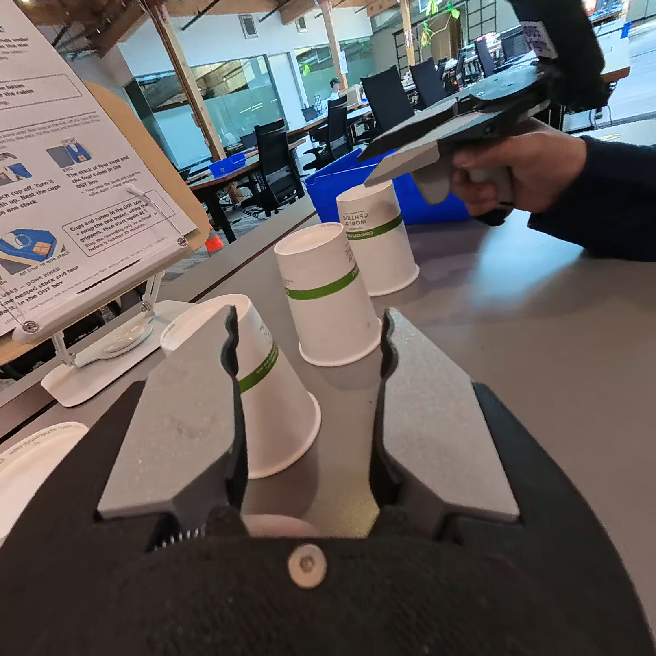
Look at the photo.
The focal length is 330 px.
the cup seen at 280,403 z-depth = 22 centimeters.
depth to pixel 532,468 = 7 centimeters.
camera-to-pixel 10,289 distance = 31 centimeters.
distance from camera to pixel 142,14 = 497 centimeters.
measured depth of pixel 49,467 = 13 centimeters.
measured depth of pixel 76,113 = 38 centimeters.
